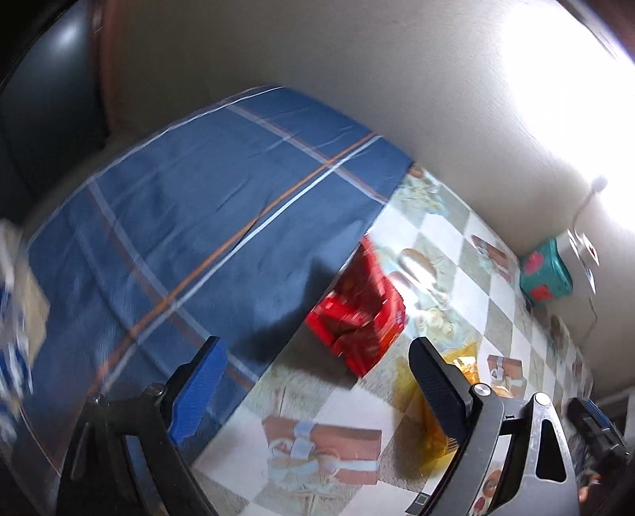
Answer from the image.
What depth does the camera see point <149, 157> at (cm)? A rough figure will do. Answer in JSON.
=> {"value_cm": 20}
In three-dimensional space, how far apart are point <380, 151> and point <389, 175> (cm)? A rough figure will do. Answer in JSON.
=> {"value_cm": 5}
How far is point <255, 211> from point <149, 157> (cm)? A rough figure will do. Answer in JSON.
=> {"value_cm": 15}
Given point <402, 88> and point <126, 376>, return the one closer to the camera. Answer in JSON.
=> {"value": "point <126, 376>"}
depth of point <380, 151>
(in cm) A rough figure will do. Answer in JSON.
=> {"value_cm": 31}
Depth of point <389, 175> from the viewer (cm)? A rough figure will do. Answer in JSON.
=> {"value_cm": 29}
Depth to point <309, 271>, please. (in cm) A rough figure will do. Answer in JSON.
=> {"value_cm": 20}
